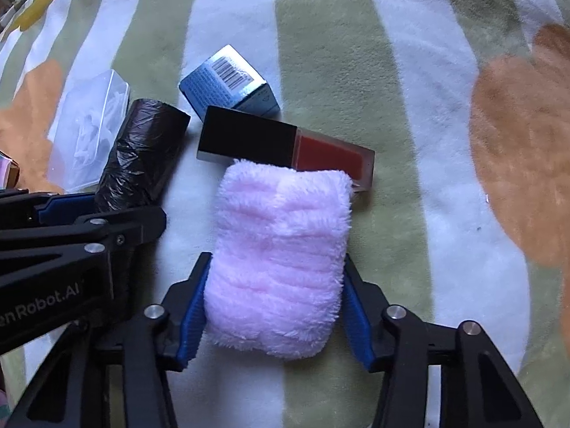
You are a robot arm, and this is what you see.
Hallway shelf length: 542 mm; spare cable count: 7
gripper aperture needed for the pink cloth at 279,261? Around 4.9 cm
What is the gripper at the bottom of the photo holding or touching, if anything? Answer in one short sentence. Its two jaws are on either side of a fluffy pink item.
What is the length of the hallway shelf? 542 mm
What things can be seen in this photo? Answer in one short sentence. There is a fluffy pink item, a lip-gloss tube with a black cap, a small blue box with a barcode, a black roll, a clear plastic container and black and blue robot grippers on a striped, patterned fabric.
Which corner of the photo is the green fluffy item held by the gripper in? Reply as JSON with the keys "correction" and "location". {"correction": "The fluffy item is pink, not green.", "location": "It is not in a corner; it is near the middle, towards the bottom."}
